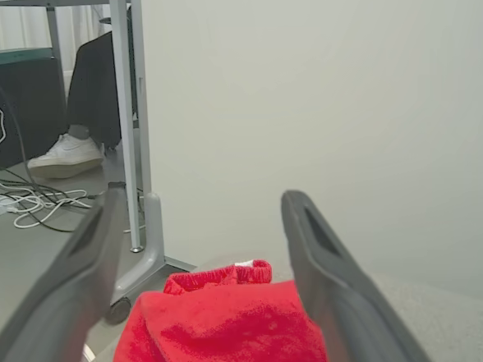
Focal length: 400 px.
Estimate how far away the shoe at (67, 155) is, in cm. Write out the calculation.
True span ≈ 26.6 cm
Endpoints: (29, 171), (94, 144)
Span in the image = √((94 - 29)² + (171 - 144)²) = 70 px
Depth = focal length × true span / span in the image = 400 × 26.6 / 70 = 152.0 cm
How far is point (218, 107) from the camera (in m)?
0.786
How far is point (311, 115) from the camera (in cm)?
69.6
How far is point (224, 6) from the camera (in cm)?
71.5
